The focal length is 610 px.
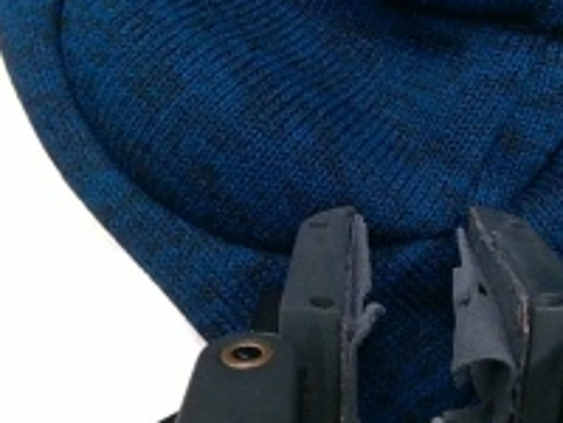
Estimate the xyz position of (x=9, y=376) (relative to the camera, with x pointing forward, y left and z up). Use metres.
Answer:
(0.119, 0.049, -0.031)

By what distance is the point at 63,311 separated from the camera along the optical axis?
0.122m

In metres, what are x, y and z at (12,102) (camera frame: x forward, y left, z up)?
(0.136, 0.055, 0.022)

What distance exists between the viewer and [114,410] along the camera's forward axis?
11.4 cm

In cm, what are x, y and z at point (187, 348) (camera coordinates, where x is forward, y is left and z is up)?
(11.0, 1.6, -2.4)

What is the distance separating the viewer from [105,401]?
0.114m

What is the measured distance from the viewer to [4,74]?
138 millimetres

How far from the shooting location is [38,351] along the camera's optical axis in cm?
12.0

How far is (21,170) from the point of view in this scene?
134 millimetres

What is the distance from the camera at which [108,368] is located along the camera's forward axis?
4.60 inches

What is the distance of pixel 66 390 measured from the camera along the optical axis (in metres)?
0.116

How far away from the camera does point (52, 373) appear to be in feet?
0.386
